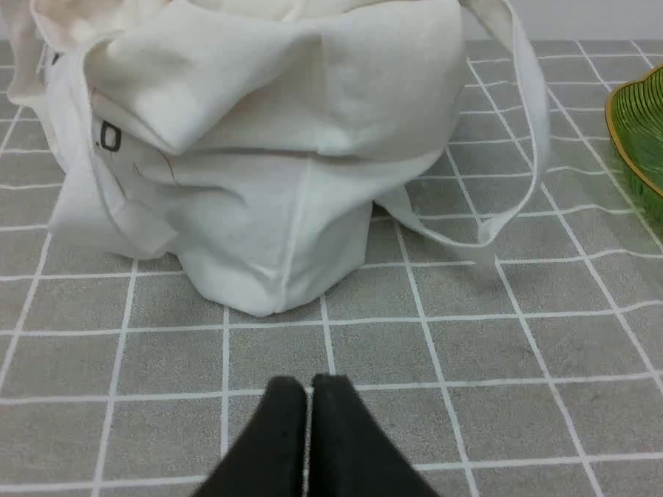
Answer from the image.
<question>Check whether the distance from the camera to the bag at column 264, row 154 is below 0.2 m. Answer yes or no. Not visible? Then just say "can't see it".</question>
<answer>No.</answer>
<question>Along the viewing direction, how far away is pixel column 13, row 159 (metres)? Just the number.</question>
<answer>0.408</answer>
